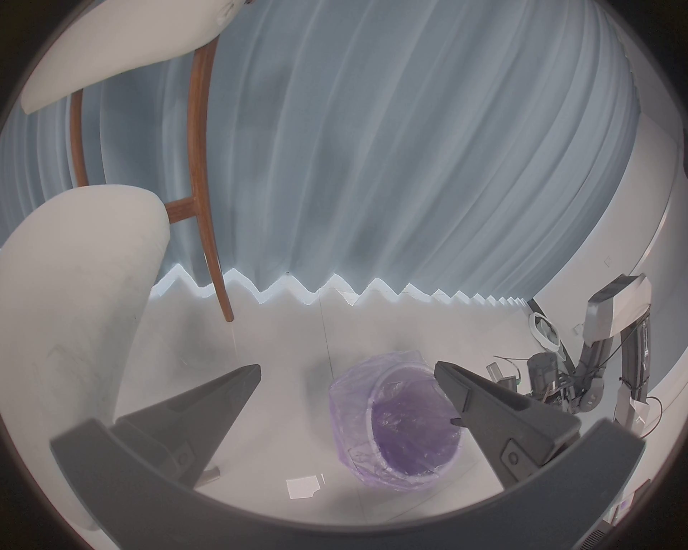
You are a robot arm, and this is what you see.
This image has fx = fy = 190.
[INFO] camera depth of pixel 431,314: 84.1 centimeters
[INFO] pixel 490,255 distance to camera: 77.3 centimeters
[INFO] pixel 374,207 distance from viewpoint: 54.6 centimeters
